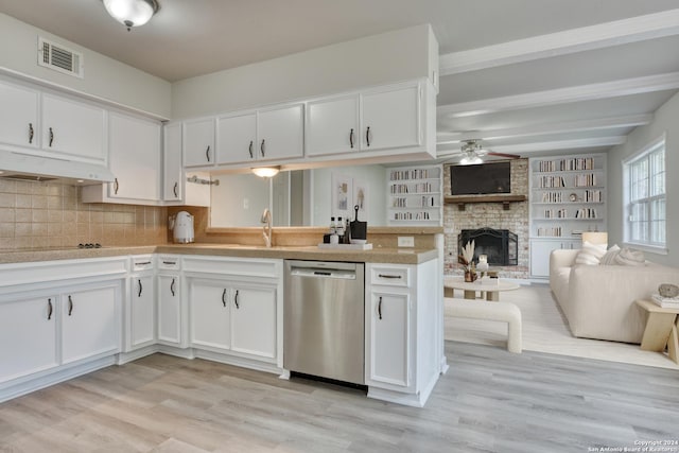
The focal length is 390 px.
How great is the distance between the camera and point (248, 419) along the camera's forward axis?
228cm

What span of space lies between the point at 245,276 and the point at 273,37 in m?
1.88

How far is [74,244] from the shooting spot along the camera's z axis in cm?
333

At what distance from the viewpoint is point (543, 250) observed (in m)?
8.16

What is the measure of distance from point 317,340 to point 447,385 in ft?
3.22

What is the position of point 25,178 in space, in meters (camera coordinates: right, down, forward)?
(-2.43, -0.37, 3.01)

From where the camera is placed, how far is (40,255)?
8.69ft

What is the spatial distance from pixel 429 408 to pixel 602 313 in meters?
2.54

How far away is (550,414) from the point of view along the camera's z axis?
2.34 m

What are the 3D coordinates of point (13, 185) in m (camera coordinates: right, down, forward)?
(-2.50, -0.32, 2.98)

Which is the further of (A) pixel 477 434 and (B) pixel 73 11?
(B) pixel 73 11

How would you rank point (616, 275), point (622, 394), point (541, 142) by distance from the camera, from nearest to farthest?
point (622, 394) < point (616, 275) < point (541, 142)

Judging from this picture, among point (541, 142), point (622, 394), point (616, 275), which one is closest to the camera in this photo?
point (622, 394)

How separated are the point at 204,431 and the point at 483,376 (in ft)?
6.62

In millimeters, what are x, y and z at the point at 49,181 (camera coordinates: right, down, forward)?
(-2368, -364, 3166)

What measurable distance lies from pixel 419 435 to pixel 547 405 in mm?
953

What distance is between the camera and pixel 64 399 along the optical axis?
8.38 ft

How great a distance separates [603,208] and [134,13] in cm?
849

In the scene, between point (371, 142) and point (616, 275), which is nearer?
point (371, 142)

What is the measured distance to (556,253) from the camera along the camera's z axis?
6465mm

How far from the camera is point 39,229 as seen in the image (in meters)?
3.12

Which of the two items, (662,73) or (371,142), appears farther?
(662,73)

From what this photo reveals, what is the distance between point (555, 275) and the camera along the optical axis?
6.20 metres
